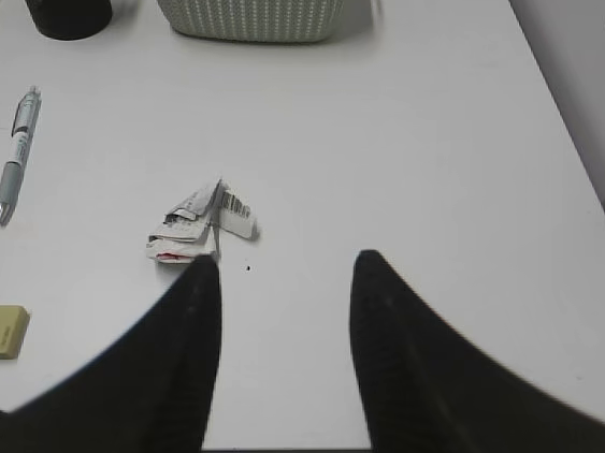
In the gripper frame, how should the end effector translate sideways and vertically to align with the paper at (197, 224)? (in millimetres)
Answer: The sideways and vertical offset from the gripper's axis to the paper at (197, 224) is 60 millimetres to the left and 103 millimetres down.
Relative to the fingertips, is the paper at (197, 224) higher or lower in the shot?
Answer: The paper at (197, 224) is higher in the shot.
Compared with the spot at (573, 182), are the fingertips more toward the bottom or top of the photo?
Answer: The fingertips are nearer the bottom of the photo than the spot at (573, 182).
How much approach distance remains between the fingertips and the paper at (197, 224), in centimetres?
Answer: In the pointing direction, the distance still to close between the jaws and the paper at (197, 224) is 22 centimetres.
